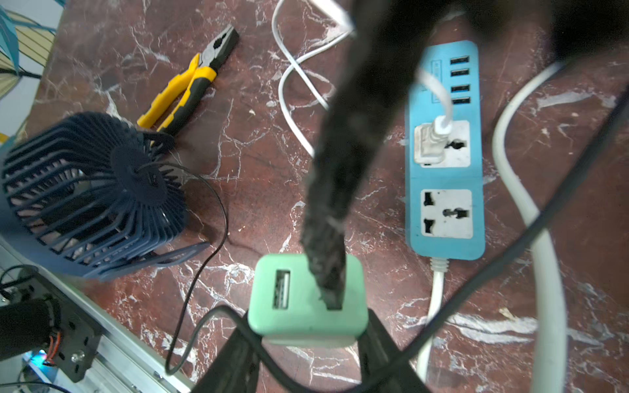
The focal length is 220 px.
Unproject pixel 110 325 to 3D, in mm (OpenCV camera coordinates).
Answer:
(-266, 166, 296)

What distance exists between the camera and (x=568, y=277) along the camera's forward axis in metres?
0.17

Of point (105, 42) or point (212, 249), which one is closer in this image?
point (212, 249)

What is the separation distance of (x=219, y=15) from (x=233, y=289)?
0.33 m

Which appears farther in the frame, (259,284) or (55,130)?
(55,130)

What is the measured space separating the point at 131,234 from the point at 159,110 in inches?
7.36

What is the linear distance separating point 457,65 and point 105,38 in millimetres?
514

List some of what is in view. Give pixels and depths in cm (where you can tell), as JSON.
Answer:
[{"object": "power strip", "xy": [450, 154], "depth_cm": 17.0}, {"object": "braided black cable", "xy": [501, 260]}, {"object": "navy fan", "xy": [92, 191], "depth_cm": 17.4}, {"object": "pale-green adapter", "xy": [305, 305], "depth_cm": 7.4}]

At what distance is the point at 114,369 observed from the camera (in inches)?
11.24

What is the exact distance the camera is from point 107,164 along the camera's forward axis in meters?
0.18

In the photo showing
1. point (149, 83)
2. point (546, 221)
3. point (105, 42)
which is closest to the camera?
point (546, 221)

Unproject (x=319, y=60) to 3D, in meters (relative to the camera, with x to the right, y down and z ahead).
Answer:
(0.012, -0.137, 0.244)

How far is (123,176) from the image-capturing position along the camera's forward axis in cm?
18.9

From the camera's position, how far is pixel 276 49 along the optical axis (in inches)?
10.34

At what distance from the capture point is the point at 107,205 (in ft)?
0.59

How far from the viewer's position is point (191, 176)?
0.924 ft

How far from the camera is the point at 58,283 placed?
332mm
